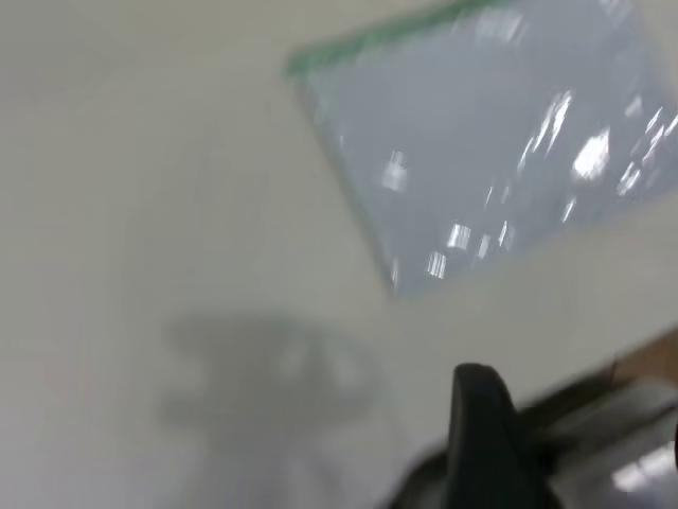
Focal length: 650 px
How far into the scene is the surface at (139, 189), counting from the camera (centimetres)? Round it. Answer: 54 cm
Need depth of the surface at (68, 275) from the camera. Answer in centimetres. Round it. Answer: 53 cm
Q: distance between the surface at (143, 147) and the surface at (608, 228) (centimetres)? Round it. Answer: 41 cm
